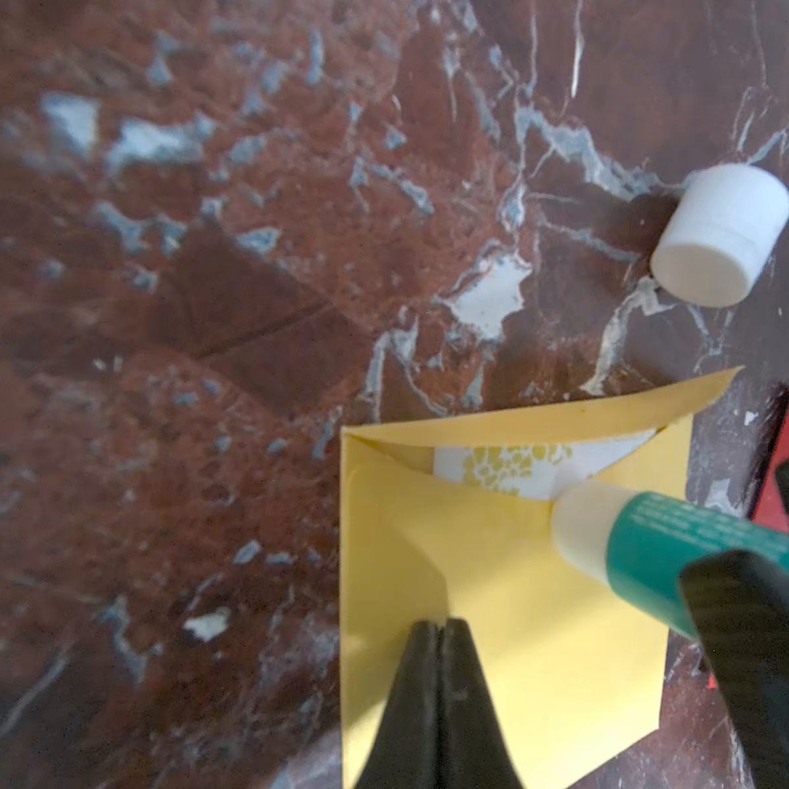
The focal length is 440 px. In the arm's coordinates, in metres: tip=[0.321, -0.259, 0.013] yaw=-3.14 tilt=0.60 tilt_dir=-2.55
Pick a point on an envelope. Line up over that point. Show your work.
Envelope: at (503, 614)
Going straight down, the gripper lands at: (429, 630)
Gap right in the image ≈ 0.019 m
Gap up in the image ≈ -0.001 m
Image right, in the arm's axes = (cos(yaw), sin(yaw)) = (cos(-3.14), sin(-3.14)) = (-1.000, -0.002)
Image up, in the arm's axes = (-sin(yaw), cos(yaw)) = (0.002, -1.000)
Move = gap right × image right + gap up × image up = 0.019 × (-1.000, -0.002) + (-0.001) × (0.002, -1.000) = (-0.019, 0.001) m
New position = tip + move = (0.321, -0.259) + (-0.019, 0.001) = (0.302, -0.258) m
Length of the move = √((-0.019)² + 0.001²) = 0.019 m
Lined up already (within 0.02 m)? 0.019 < 0.02, so yes
